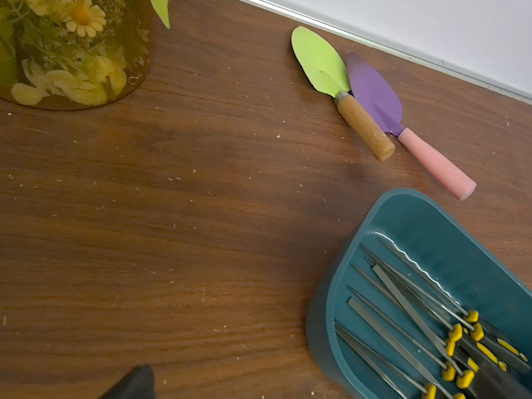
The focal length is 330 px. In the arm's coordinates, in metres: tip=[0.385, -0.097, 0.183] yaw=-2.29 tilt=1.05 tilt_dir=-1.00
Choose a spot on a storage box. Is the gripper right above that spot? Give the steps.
Storage box: pixel (474, 269)
Spot straight below the gripper: (206, 382)
Gap right in the image ≈ 0.228 m
Gap up in the image ≈ 0.088 m
Image right, in the arm's axes = (cos(yaw), sin(yaw)) = (cos(-2.29), sin(-2.29)) = (-0.659, -0.752)
Image up, in the arm's axes = (-sin(yaw), cos(yaw)) = (0.752, -0.659)
Move = gap right * image right + gap up * image up = 0.228 * (-0.659, -0.752) + 0.088 * (0.752, -0.659) = (-0.084, -0.229) m
Target = tip + move = (0.385, -0.097) + (-0.084, -0.229) = (0.301, -0.326) m
Length of the move = sqrt((-0.084)^2 + (-0.229)^2) = 0.244 m
Lined up (within 0.02 m)? 0.244 >= 0.02, so no
